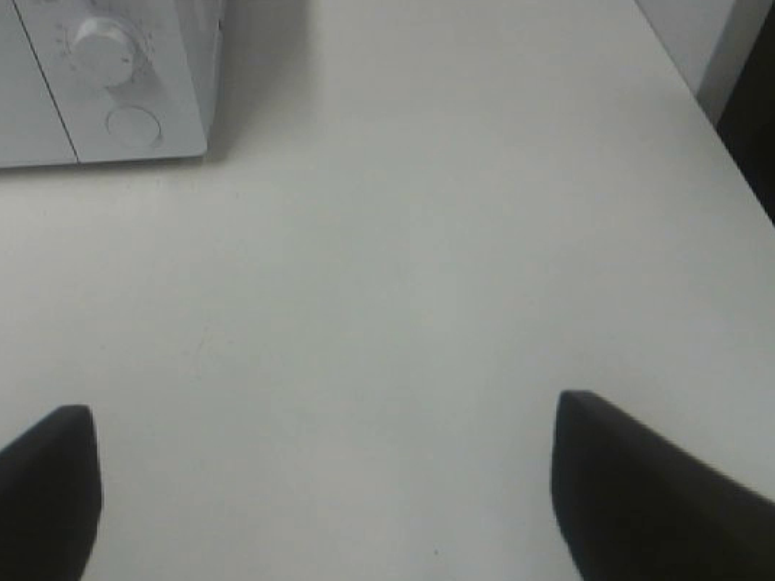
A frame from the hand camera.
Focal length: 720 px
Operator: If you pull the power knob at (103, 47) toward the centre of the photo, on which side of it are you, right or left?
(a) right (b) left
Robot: (a) right
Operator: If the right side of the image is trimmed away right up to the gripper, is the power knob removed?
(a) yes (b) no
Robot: (b) no
